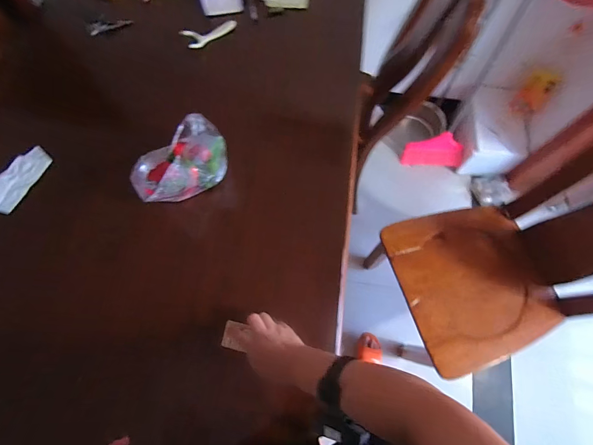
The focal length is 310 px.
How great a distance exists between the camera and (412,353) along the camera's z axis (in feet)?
3.935

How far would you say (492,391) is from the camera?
115.3 cm

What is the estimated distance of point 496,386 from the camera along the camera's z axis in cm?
115.9

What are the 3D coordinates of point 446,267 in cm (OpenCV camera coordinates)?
(43.9, 13.4, 90.9)

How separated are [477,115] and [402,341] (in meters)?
0.949

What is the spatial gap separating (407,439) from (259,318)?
0.895ft

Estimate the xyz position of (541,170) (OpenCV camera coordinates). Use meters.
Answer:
(0.913, -0.193, 1.169)

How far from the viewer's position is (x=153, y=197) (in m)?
0.540

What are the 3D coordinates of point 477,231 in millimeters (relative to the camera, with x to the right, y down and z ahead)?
(551, 30, 946)

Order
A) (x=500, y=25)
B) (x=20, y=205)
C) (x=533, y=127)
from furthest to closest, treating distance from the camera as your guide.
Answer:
(x=533, y=127) > (x=500, y=25) > (x=20, y=205)

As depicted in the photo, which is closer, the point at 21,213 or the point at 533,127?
the point at 21,213

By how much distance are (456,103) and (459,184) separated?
35.7 cm

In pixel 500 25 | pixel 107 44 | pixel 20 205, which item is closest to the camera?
pixel 20 205

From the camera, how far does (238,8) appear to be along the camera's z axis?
0.812 m

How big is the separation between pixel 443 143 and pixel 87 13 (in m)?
1.358

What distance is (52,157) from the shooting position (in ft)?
2.292

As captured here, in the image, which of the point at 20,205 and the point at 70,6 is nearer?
the point at 20,205

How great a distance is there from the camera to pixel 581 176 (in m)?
0.774

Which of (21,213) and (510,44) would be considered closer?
(21,213)

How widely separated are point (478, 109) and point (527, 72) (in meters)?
0.208

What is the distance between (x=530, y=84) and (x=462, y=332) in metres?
1.028

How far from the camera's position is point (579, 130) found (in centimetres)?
102.5

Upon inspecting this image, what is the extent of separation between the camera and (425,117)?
148.0 cm
